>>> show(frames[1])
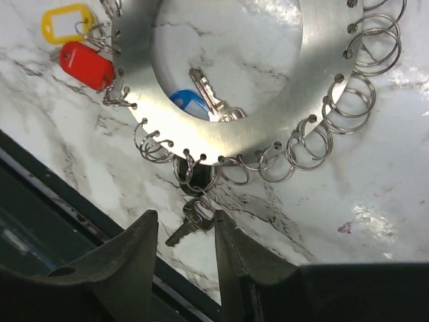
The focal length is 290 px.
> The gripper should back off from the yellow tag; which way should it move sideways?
Right
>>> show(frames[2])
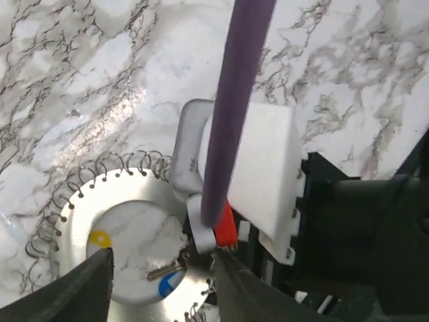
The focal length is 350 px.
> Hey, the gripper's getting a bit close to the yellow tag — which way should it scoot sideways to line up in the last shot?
Left
